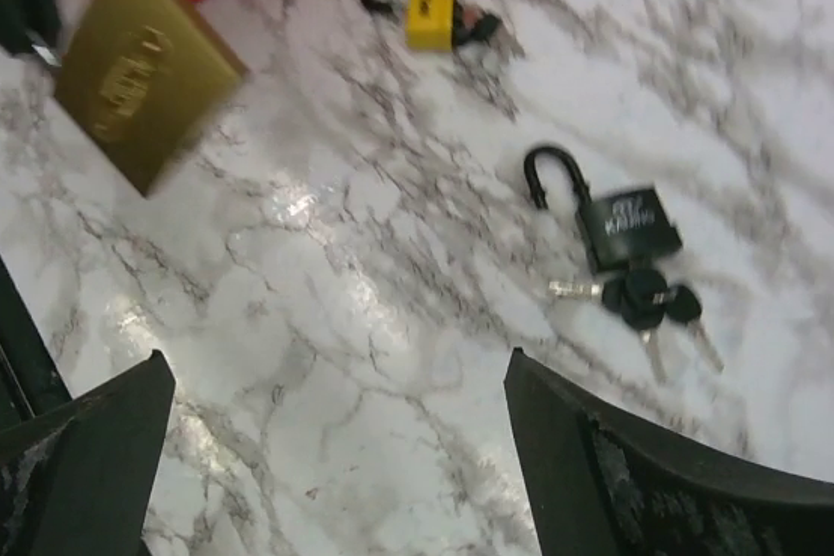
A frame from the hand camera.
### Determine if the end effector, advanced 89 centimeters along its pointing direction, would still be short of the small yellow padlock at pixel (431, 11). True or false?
false

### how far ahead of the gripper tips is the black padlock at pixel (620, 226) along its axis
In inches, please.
7.9

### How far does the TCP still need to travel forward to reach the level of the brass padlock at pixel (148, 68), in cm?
9.3

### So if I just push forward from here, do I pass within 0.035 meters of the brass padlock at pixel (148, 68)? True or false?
false

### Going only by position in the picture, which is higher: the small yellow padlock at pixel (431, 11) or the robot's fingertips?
the small yellow padlock at pixel (431, 11)

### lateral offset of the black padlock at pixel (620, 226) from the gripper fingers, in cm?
right: 17.8

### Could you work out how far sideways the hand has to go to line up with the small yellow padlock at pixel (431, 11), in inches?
right: 2.4

